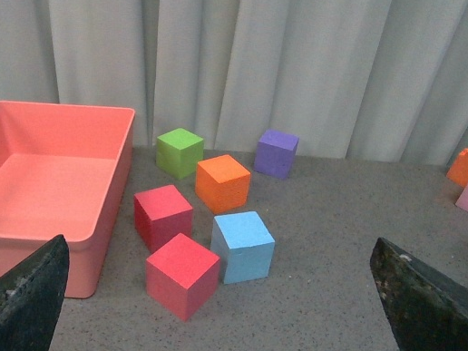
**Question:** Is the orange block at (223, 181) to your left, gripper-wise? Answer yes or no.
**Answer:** No

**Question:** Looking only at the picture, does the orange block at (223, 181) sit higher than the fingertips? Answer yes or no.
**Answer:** Yes

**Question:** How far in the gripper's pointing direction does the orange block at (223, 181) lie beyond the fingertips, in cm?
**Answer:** 38.1cm

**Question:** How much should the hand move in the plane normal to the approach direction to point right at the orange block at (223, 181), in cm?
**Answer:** 4.9cm to the right / 19.6cm down

